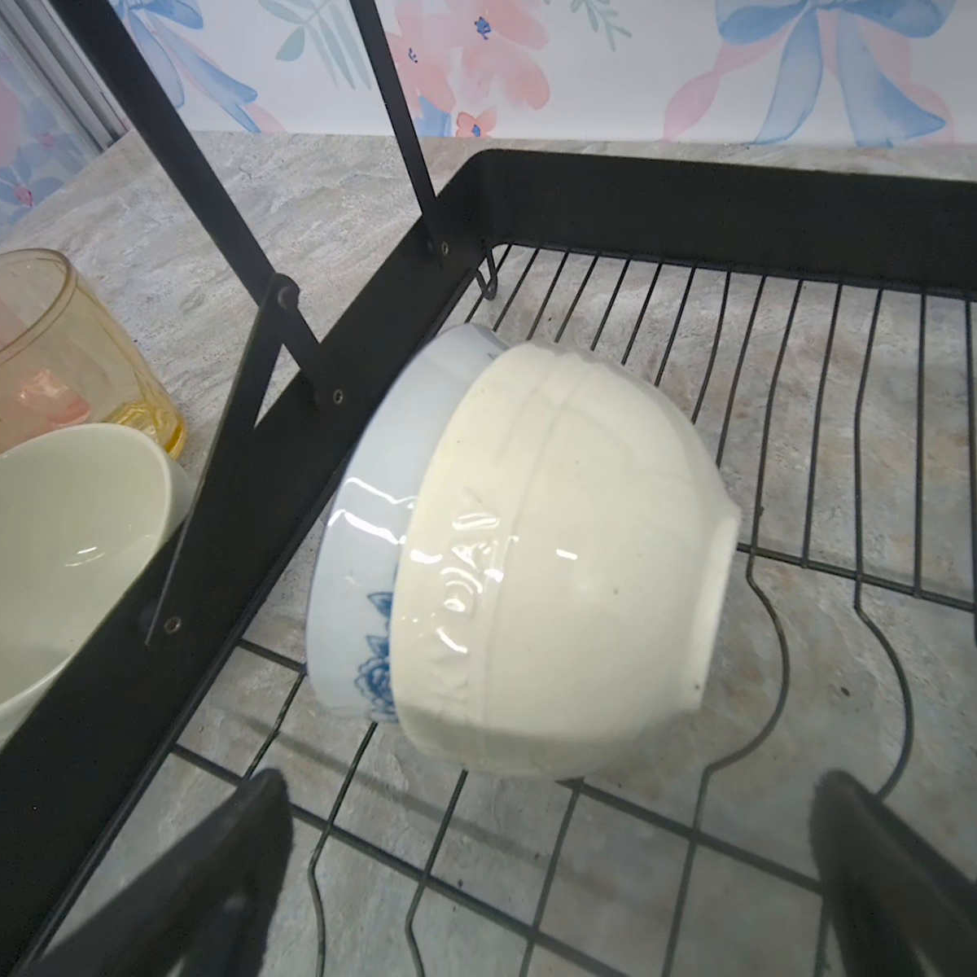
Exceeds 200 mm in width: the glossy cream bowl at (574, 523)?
nope

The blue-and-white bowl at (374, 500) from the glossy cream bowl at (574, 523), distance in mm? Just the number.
44

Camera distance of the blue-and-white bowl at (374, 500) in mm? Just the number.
118

